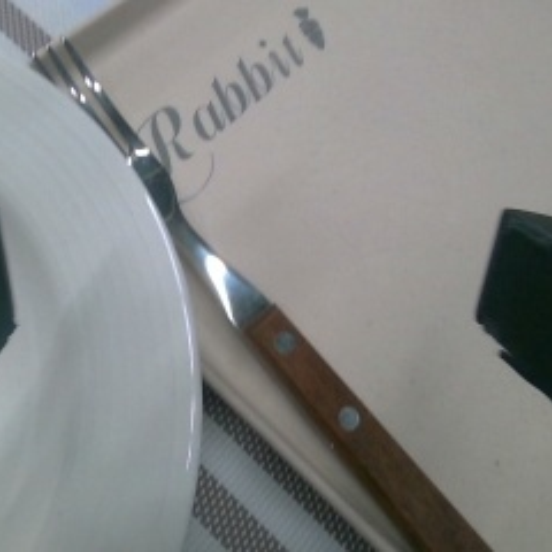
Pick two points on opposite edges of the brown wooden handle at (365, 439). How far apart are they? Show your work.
Real span ~ 1.4 cm
Edges: (344, 458), (382, 425)
Apparent span = sqrt((382 - 344)**2 + (458 - 425)**2) = 50 px
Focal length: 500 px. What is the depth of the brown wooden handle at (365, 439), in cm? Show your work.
Depth = focal length * real span / apparent span = 500 * 1.4 / 50 = 14.0 cm
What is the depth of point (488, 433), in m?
0.154
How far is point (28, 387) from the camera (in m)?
0.134
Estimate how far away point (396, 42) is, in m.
0.196
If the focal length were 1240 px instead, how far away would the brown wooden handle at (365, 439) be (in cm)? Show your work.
Depth = focal length * real span / apparent span = 1240 * 1.4 / 50 = 34.7 cm
